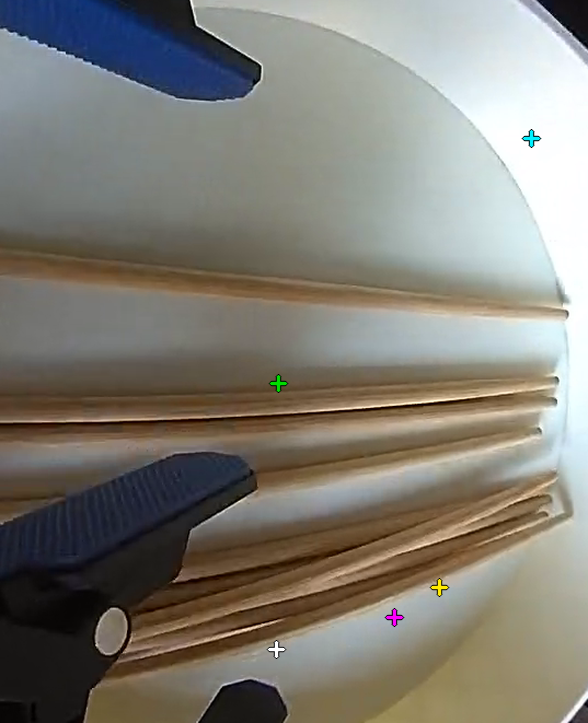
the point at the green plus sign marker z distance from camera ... 0.20 metres.
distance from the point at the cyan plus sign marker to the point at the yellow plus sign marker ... 0.17 metres.
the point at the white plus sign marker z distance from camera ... 0.22 metres.
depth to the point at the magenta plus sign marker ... 0.24 metres.
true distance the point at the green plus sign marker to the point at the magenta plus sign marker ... 0.10 metres.
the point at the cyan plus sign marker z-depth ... 0.19 metres.
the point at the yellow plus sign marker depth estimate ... 0.24 metres.
